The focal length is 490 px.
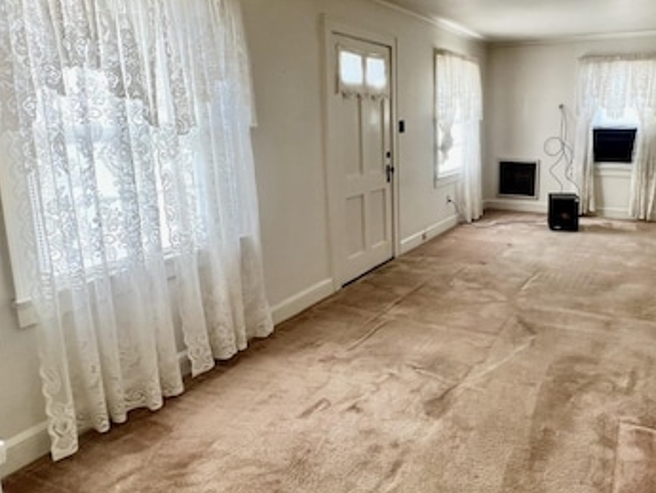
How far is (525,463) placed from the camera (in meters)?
1.89

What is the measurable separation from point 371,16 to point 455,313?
8.07 ft

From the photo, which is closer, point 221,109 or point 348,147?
point 221,109

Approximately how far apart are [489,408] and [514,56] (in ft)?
17.0

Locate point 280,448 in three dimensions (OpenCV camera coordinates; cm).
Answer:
(-16, 81, 217)

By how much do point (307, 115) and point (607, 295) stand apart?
2544 millimetres

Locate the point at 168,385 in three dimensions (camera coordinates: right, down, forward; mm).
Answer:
(-720, 644, 2613)

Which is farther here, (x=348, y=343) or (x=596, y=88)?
(x=596, y=88)

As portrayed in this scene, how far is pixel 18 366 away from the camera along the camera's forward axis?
222 cm

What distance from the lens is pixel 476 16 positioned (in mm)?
4402

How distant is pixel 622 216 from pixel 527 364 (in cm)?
411

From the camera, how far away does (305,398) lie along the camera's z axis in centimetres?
249

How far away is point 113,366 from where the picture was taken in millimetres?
2386

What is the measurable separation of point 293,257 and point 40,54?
73.1 inches

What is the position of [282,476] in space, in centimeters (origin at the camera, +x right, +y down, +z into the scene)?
(-14, 86, 201)

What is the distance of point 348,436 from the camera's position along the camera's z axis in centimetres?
218

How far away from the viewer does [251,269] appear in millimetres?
3024

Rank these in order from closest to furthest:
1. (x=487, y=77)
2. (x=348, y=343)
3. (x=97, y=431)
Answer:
(x=97, y=431) < (x=348, y=343) < (x=487, y=77)

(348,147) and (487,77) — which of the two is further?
(487,77)

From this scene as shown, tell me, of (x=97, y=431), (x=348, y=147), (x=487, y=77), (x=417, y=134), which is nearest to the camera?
(x=97, y=431)

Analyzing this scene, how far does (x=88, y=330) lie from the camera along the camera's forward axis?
2279 mm

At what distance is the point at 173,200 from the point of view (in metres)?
2.50

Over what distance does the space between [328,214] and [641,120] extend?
13.6 feet
